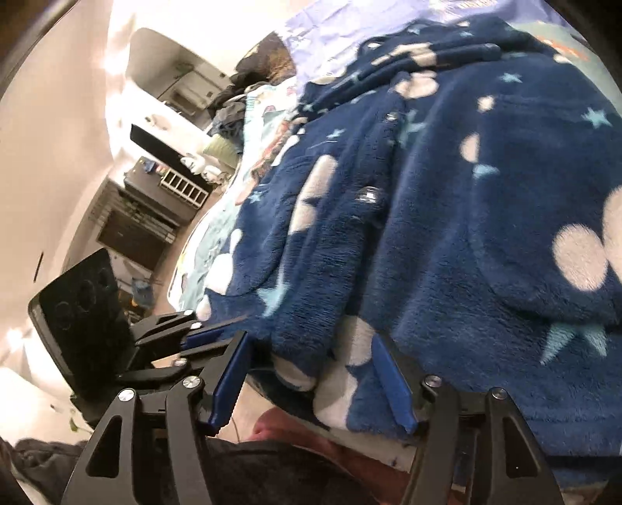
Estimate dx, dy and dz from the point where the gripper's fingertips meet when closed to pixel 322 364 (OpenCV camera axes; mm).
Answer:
(5, 16, 1)

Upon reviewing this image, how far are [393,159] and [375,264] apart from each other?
0.08m

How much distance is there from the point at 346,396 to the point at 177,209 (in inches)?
178.20

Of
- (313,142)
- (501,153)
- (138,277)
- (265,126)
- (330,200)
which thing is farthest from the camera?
(138,277)

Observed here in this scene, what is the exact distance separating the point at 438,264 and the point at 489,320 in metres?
0.04

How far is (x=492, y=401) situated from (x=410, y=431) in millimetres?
30

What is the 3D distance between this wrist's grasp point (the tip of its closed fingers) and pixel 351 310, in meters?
0.03

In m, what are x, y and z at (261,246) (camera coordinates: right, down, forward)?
(-0.046, -0.024, 0.214)

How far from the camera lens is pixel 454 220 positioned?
105 millimetres

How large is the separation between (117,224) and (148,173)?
120.7 centimetres

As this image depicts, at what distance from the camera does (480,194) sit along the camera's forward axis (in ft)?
0.32

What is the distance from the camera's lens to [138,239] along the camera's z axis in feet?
12.40

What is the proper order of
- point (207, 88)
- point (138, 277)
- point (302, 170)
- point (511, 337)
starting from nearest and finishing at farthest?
point (511, 337), point (302, 170), point (207, 88), point (138, 277)

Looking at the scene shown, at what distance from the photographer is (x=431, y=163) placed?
12.4 cm

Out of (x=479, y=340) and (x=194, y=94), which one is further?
(x=194, y=94)

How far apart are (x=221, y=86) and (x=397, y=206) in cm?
402.2

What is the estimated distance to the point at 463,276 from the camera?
3.64 inches

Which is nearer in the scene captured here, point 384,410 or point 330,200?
point 384,410

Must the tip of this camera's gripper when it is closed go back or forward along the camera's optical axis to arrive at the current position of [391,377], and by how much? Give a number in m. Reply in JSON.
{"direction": "back", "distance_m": 0.045}

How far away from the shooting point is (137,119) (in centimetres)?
216.8

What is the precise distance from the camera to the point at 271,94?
40.38 inches

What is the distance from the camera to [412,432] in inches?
2.34

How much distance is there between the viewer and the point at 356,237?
0.453 ft

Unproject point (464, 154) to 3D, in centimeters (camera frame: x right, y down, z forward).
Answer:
(9.4, -7.3, 11.2)

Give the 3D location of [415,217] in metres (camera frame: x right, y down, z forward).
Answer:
(0.056, -0.030, 0.118)

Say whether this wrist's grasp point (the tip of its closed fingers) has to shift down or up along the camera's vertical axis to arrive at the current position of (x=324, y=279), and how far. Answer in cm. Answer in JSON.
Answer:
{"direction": "up", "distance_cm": 3.2}

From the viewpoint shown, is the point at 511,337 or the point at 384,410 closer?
the point at 511,337
